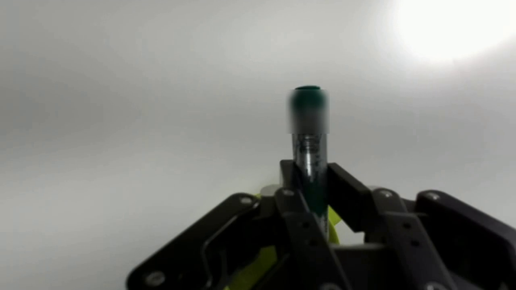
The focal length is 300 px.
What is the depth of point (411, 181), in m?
0.360
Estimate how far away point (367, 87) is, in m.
0.376
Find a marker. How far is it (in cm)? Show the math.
Location: (308, 148)
Opposite edges: (294, 160), (327, 160)
Span in pixels = 327 - 294 = 33 px
Physical span ≈ 1.7 cm
Depth = focal length · physical span / span in pixels = 300 · 1.7 / 33 = 15.5 cm
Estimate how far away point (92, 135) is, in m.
0.261
